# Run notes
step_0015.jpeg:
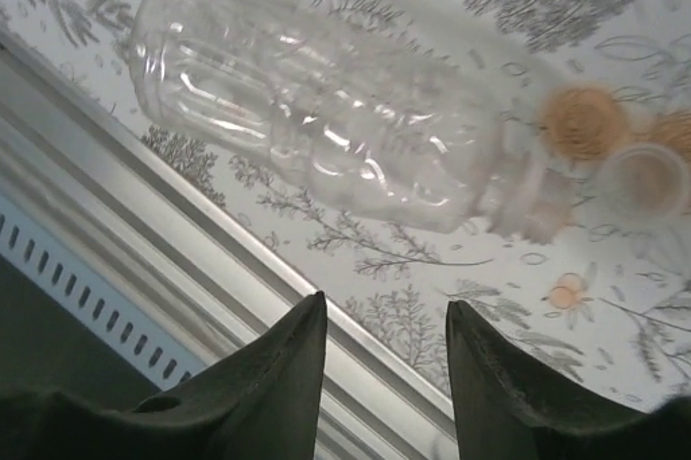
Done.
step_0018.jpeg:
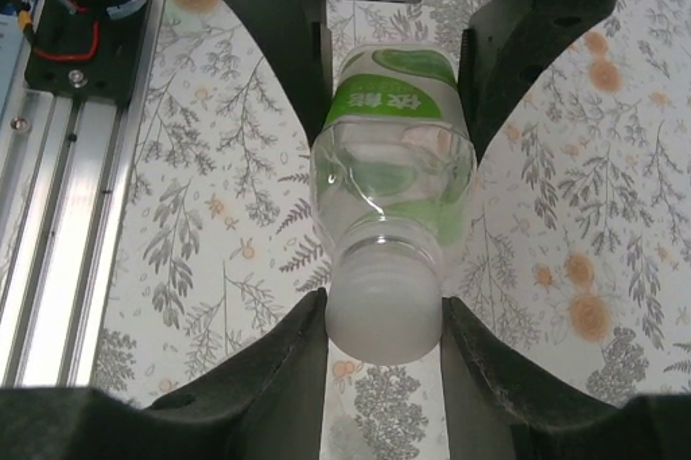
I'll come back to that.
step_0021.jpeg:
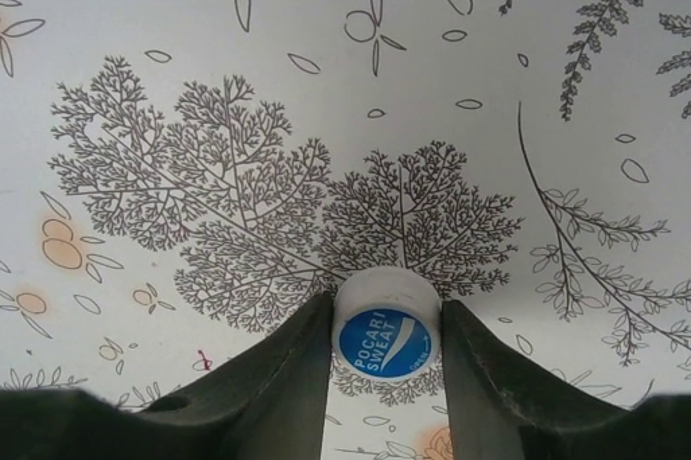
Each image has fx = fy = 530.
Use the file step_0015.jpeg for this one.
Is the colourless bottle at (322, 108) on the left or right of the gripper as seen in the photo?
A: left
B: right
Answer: A: left
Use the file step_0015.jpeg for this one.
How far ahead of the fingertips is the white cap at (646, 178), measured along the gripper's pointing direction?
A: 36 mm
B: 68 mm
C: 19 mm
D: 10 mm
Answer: B: 68 mm
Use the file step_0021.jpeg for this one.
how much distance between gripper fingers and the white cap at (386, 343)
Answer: 13 mm
